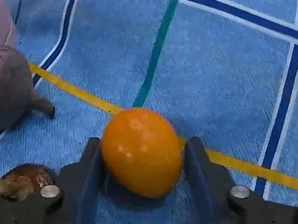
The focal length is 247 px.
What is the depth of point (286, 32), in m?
0.124
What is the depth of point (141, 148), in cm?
9.8
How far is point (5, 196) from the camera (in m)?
0.087
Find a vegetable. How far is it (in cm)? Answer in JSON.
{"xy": [3, 85], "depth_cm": 11.7}
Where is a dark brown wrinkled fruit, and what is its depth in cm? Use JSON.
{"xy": [25, 180], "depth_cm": 9.5}
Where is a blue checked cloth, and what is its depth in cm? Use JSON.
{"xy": [240, 53], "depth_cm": 13.0}
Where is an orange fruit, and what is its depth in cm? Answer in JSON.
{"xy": [142, 152], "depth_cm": 9.7}
